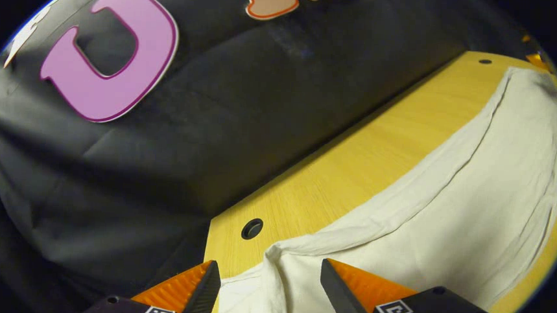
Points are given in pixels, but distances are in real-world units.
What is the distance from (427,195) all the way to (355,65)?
1.118ft

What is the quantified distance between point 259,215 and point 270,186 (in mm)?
96

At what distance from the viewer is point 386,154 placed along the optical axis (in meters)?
0.351

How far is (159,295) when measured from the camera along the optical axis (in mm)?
72

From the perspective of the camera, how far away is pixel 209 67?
32.1 cm

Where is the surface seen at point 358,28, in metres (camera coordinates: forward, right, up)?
(0.358, 0.181, 0.333)

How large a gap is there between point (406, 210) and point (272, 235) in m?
0.229

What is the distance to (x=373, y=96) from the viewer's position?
0.450 meters

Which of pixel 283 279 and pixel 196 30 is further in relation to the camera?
pixel 196 30

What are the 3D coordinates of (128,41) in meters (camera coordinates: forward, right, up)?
(0.240, -0.261, 0.245)

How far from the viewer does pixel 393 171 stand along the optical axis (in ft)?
0.988

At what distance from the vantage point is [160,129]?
1.122 ft

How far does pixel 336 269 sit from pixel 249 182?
38.1 cm

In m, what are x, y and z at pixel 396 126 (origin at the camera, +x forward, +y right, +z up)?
(0.403, 0.260, 0.080)

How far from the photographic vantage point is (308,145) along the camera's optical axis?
0.467 metres

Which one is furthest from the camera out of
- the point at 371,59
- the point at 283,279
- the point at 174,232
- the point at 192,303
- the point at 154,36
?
the point at 174,232

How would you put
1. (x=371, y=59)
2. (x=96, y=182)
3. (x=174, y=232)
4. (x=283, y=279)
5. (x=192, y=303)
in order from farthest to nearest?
1. (x=174, y=232)
2. (x=371, y=59)
3. (x=96, y=182)
4. (x=283, y=279)
5. (x=192, y=303)

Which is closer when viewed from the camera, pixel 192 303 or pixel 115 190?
pixel 192 303

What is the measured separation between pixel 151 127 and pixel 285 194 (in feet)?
1.036

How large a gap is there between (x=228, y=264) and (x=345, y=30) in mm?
595

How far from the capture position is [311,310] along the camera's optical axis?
168 mm

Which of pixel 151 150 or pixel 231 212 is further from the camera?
pixel 231 212

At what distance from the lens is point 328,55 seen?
376 millimetres
